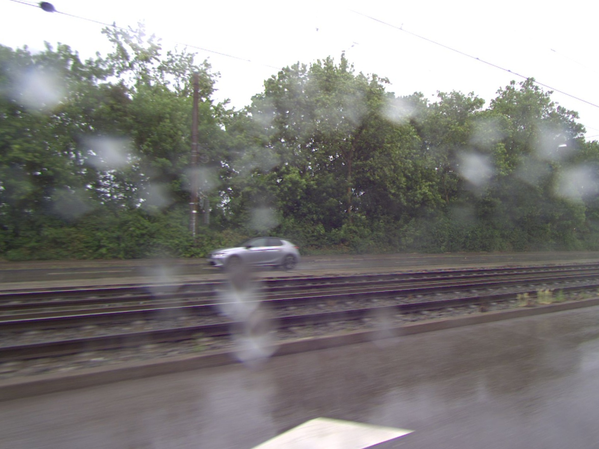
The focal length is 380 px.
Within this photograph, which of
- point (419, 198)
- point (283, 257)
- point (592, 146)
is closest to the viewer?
point (283, 257)

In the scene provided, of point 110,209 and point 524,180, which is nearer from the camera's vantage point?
point 110,209

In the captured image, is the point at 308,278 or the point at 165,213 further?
the point at 165,213

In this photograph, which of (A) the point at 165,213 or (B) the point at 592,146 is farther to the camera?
(B) the point at 592,146

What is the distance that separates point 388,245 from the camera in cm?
3212

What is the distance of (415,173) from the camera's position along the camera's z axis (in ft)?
107

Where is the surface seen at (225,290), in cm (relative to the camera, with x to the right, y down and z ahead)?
(-164, 142, 854)

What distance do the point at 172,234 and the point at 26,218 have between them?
727cm

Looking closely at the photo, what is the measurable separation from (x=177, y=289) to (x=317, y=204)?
20.8 meters

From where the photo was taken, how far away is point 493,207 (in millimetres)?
37468

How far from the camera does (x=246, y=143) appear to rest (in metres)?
28.6

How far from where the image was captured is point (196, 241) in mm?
24849

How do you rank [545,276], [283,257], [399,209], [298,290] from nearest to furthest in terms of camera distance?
[298,290] < [545,276] < [283,257] < [399,209]

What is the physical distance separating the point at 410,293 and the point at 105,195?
73.3 feet

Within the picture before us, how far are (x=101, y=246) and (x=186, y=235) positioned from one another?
4780mm

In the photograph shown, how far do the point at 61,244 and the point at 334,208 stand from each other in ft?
60.4

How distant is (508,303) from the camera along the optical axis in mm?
6833

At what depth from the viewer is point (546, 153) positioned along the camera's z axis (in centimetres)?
4050

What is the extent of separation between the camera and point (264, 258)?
1645 cm

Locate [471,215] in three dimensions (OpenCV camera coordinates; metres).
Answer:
(17.37, -0.82, 36.83)

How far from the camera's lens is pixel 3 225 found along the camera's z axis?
20.2m

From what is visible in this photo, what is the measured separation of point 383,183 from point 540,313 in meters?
26.3

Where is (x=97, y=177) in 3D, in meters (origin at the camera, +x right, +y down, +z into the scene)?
(-13.73, -3.11, 26.65)
